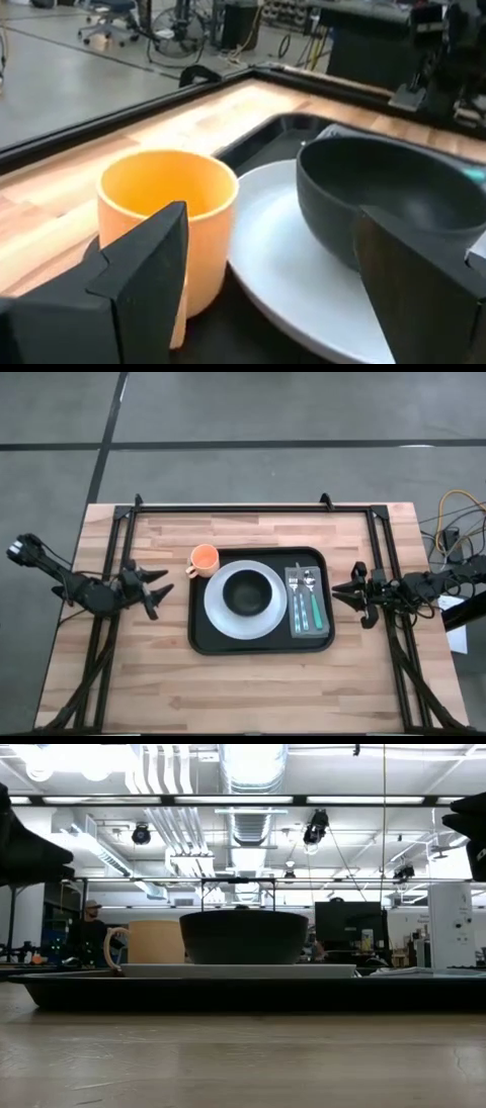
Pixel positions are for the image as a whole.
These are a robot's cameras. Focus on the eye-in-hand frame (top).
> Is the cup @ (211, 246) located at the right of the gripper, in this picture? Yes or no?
no
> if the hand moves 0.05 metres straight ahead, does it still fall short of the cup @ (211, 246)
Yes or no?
yes
